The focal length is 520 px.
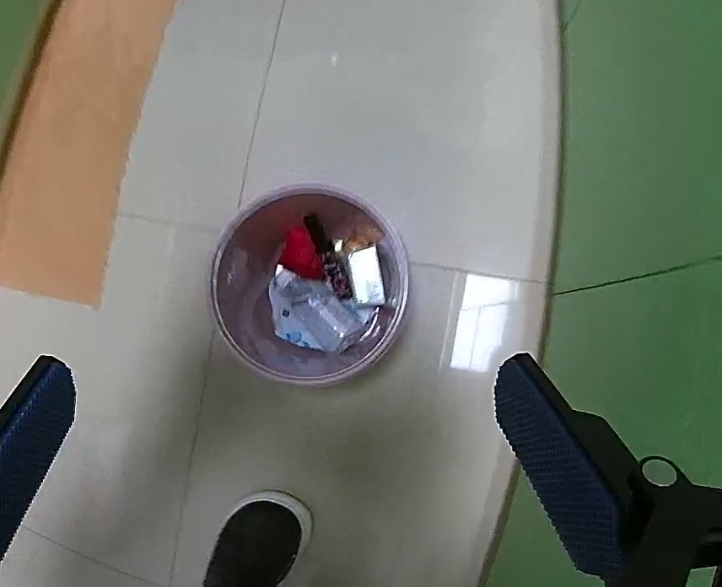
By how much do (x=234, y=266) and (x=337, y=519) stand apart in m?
0.407

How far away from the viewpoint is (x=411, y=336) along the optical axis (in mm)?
721

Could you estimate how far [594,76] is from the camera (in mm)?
559

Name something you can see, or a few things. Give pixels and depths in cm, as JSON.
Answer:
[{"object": "small round pale-purple bin", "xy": [309, 284], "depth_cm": 65.1}, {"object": "small silver box", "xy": [369, 277], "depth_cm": 64.6}]

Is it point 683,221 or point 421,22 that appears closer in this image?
point 683,221

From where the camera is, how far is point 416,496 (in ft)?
2.327

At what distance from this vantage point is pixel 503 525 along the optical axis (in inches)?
27.23

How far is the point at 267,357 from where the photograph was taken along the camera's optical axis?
59.9 cm

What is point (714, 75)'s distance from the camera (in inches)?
11.39

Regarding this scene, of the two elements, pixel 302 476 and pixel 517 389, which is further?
pixel 302 476

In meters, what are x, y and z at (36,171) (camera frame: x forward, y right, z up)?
(0.752, -0.561, 0.200)

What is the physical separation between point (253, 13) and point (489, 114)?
423mm

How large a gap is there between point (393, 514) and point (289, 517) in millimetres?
148

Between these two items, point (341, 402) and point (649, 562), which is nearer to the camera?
point (649, 562)

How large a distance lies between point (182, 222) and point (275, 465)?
0.388 m

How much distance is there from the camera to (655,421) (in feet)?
1.134

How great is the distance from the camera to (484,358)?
0.716m

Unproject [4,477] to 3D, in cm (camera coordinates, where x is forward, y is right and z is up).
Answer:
(7.0, -5.9, -3.5)
